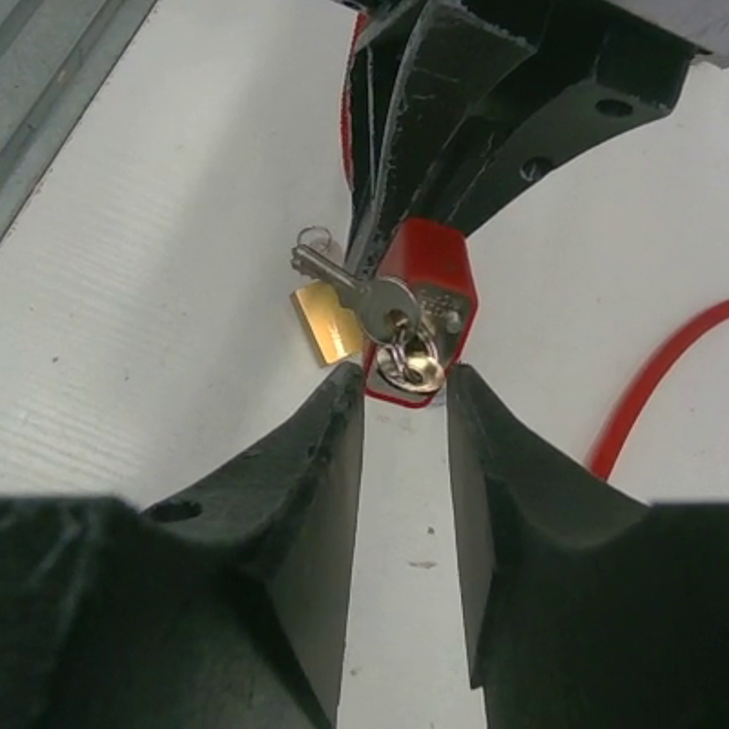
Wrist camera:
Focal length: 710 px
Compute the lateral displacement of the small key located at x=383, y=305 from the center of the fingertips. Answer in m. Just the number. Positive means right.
-0.005
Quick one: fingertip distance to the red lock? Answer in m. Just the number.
0.027
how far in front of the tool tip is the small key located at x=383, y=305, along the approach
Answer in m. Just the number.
0.012
